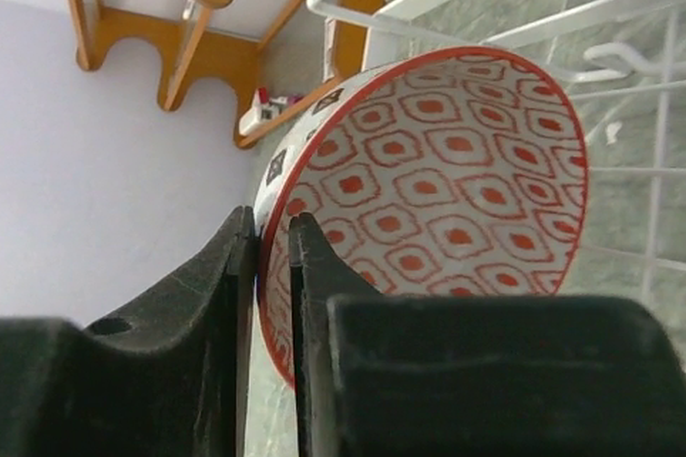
The gripper tips — how far from the red-and-white patterned bowl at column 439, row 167, in inches? Number only.
Answer:
2.4
